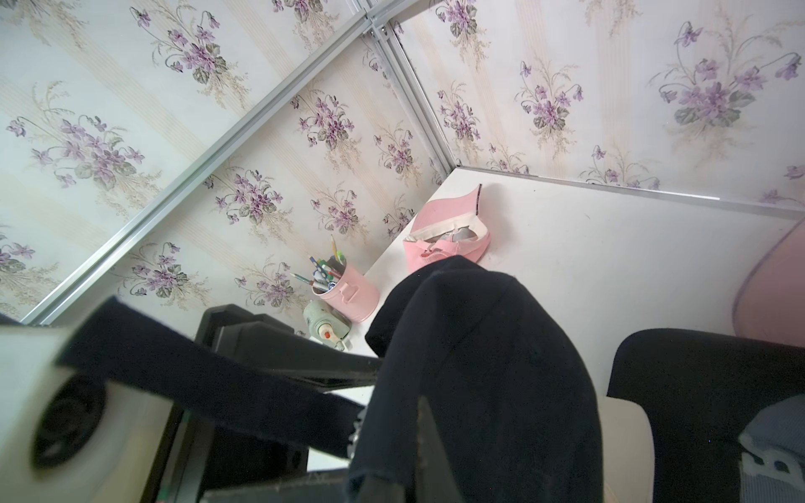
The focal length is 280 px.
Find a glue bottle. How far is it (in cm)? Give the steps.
Position in the image: (328, 325)
Edges: (305, 308), (344, 338)
Size in pixels = sqrt((344 - 305)**2 + (338 - 308)**2) = 49 px
Real size ~ 10.2 cm
Distance from the camera = focal length * real size / size in pixels = 280 * 10.2 / 49 = 58.3 cm
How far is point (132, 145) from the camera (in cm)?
48.5
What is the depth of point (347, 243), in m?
0.758
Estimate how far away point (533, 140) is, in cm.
58.0
